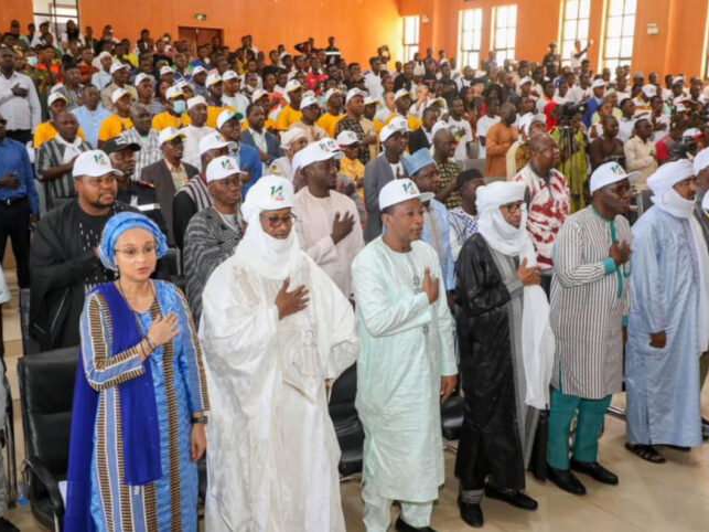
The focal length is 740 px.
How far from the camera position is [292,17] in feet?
86.5

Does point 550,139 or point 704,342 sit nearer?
point 704,342

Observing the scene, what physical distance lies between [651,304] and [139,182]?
12.3ft

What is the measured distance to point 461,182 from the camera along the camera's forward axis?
19.8ft

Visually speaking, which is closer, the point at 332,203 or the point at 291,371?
the point at 291,371

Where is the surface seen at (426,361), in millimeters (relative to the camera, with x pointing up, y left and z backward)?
(-485, -364, -3779)

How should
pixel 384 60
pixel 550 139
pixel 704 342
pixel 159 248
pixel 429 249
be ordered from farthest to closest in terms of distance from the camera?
pixel 384 60 > pixel 550 139 > pixel 704 342 > pixel 429 249 > pixel 159 248

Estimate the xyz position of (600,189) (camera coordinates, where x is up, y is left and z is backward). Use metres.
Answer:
(0.47, -1.49, -4.53)

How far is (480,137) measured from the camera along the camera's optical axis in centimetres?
1254

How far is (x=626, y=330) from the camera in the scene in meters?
4.93

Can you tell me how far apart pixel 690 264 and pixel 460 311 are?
1.75 m

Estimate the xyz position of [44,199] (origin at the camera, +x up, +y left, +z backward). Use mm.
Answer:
(630, 2924, -6963)

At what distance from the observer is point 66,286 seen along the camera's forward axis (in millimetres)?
3856

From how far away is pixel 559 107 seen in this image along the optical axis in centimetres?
891

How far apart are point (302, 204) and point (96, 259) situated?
5.66 ft

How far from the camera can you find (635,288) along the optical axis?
484 cm

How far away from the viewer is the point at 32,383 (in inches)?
136

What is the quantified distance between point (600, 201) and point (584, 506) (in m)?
1.83

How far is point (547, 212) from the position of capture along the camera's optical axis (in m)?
5.73

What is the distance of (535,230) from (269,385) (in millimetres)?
3120

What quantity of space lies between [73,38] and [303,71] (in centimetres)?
540

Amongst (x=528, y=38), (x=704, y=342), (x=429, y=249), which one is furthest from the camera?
(x=528, y=38)
